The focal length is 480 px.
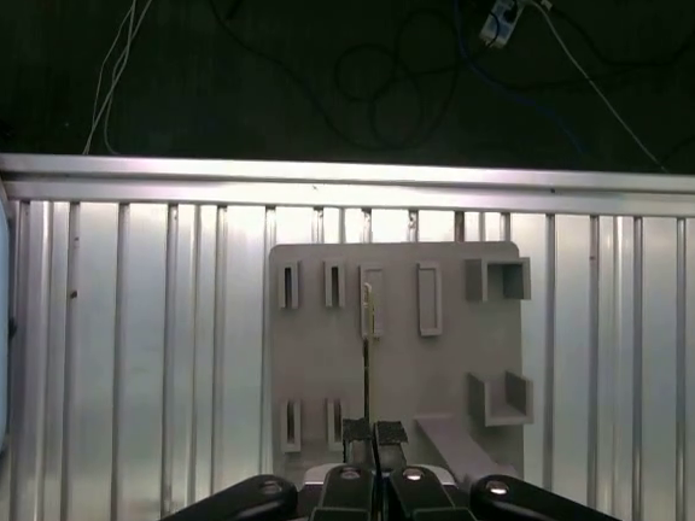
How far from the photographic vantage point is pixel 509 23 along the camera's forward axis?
1255 millimetres

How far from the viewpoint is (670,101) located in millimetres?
1313

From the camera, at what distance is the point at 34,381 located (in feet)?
1.241

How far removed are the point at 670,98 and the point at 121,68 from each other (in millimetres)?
1471

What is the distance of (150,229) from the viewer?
1.273 ft

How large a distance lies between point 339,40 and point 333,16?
6.6 centimetres

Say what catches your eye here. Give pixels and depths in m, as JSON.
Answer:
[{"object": "grey fixture plate", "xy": [439, 373], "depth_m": 0.394}]

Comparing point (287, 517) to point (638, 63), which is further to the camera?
point (638, 63)

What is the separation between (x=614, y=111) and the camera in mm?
1299

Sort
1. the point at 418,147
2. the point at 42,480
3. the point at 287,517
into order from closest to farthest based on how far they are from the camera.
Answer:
the point at 287,517 < the point at 42,480 < the point at 418,147

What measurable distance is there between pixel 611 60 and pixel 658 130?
9.12 inches

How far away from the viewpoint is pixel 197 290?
39.1 centimetres

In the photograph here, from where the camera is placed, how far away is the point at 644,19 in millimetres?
1310

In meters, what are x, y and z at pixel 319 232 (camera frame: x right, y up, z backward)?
(-0.024, 0.024, -0.401)

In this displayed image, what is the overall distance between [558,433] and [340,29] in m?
1.135

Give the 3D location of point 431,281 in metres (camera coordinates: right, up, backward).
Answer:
(0.067, -0.017, -0.387)

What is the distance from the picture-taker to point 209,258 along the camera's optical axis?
392mm

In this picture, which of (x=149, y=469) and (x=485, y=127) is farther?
(x=485, y=127)
